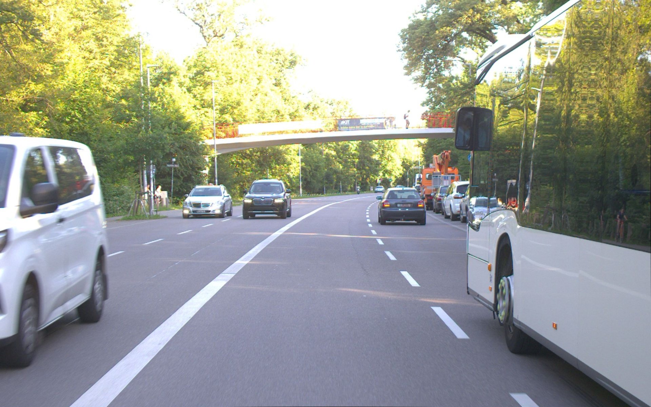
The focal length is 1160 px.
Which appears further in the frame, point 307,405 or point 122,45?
point 122,45

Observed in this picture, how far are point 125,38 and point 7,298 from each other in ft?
209

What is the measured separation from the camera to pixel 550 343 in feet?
28.6

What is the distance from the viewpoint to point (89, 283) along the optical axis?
11470 mm

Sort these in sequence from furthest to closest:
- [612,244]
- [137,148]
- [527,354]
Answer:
[137,148]
[527,354]
[612,244]

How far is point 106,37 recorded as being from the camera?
236 feet

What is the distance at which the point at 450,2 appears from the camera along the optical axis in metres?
74.6

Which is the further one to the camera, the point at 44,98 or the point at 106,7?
the point at 106,7

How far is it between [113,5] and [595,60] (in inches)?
2731

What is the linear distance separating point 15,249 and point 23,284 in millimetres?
361

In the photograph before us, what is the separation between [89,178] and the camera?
477 inches

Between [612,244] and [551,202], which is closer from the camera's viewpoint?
[612,244]

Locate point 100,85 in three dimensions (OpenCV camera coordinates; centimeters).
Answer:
(-1138, -578, 5926)

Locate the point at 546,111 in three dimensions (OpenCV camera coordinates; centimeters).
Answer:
(173, -68, 902)

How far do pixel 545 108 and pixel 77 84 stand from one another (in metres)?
49.9

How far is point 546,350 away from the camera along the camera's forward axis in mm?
9150

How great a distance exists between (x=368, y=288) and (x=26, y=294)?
812cm

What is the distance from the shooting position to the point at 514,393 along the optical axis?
8.63 m

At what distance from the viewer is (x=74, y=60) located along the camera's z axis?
165 feet

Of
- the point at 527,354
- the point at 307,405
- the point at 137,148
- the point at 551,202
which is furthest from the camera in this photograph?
the point at 137,148

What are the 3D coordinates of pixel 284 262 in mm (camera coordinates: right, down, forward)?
(-752, 1207, 22397)

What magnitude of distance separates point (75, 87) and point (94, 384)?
43.4 meters

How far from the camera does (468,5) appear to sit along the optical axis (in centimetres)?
7156
